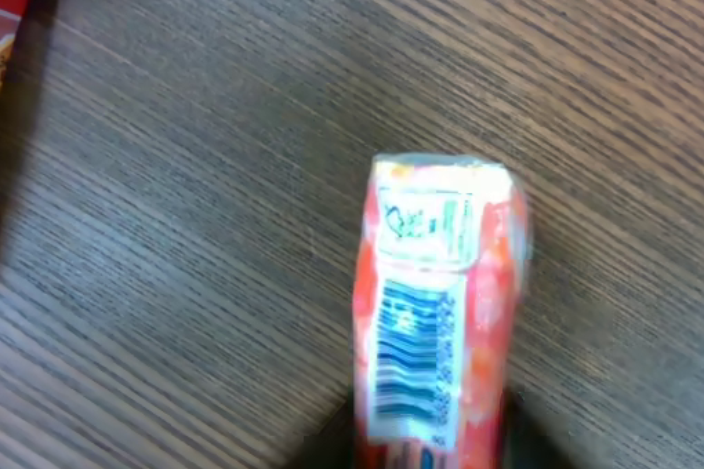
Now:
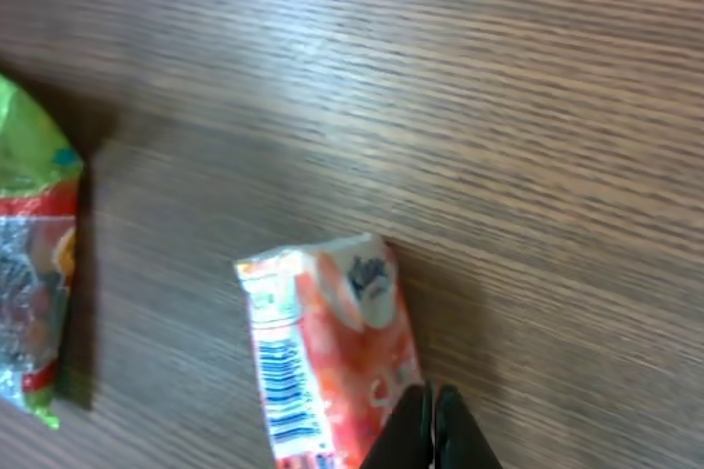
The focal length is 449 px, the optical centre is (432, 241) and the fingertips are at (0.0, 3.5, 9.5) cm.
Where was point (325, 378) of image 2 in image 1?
[477, 358]
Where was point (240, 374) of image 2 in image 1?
[238, 300]
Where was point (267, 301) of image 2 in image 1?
[425, 228]
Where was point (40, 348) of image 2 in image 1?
out of view
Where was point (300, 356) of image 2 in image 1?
[454, 320]
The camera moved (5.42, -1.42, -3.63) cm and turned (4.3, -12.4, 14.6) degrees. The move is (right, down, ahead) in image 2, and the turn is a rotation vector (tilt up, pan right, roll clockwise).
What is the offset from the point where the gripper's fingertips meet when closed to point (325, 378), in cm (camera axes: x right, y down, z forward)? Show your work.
Same point in image 1: (477, 358)
Lens distortion: small
Without the rotation = (477, 358) rotated by (-4.3, 12.4, -14.6) degrees = (616, 373)
Parallax in x = 616 - 325 = 291 px
Pixels from centre = 616 - 432 = 184 px
Depth = (focal length * move right - pixels from centre * move ahead) / parallax = (449 * 5.42 - 184 * (-3.63)) / 291 = (2433.58 - (-667.92)) / 291 = 3101.5 / 291 = 10.7 cm
Right of the camera = (x - centre x) * depth / focal length = (325 - 432) * 10.7 / 449 = -2.5 cm
Down from the camera = (y - centre y) * depth / focal length = (378 - 241) * 10.7 / 449 = 3.3 cm
Offset = (right, down, depth) - fingertips = (-2.5, 3.3, 10.7) - (0.0, 3.5, 9.5) = (-2.5, -0.2, 1.2) cm
Would the fingertips close on that exact spot? maybe
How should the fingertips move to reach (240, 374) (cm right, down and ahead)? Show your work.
Same point in image 1: (238, 300)
Lens distortion: small
Without the rotation = (238, 300) rotated by (-4.3, 12.4, -14.6) degrees = (366, 363)
Parallax in x = 366 - 240 = 126 px
Pixels from centre = 366 - 432 = -66 px
Depth = (focal length * move right - pixels from centre * move ahead) / parallax = (449 * 5.42 - (-66) * (-3.63)) / 126 = (2433.58 - 239.58) / 126 = 2194 / 126 = 17.4 cm
Right of the camera = (x - centre x) * depth / focal length = (240 - 432) * 17.4 / 449 = -7.4 cm
Down from the camera = (y - centre y) * depth / focal length = (374 - 241) * 17.4 / 449 = 5.2 cm
Offset = (right, down, depth) - fingertips = (-7.4, 5.2, 17.4) - (0.0, 3.5, 9.5) = (-7.4, 1.7, 7.9) cm
Would the fingertips close on that exact spot? no
